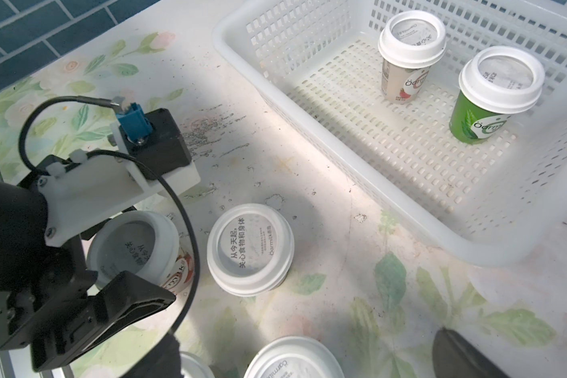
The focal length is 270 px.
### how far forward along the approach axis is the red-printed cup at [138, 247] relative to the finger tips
Around 12 centimetres to go.

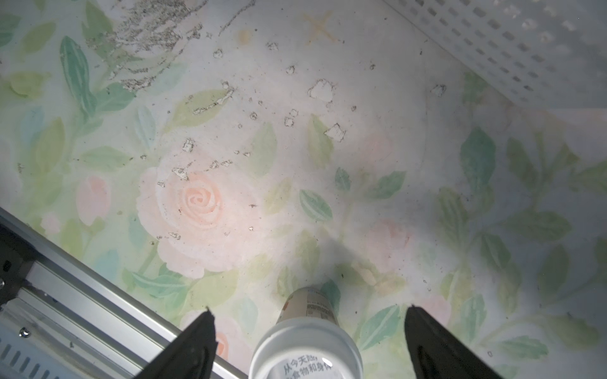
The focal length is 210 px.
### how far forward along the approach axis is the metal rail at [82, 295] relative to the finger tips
Around 8 centimetres to go.

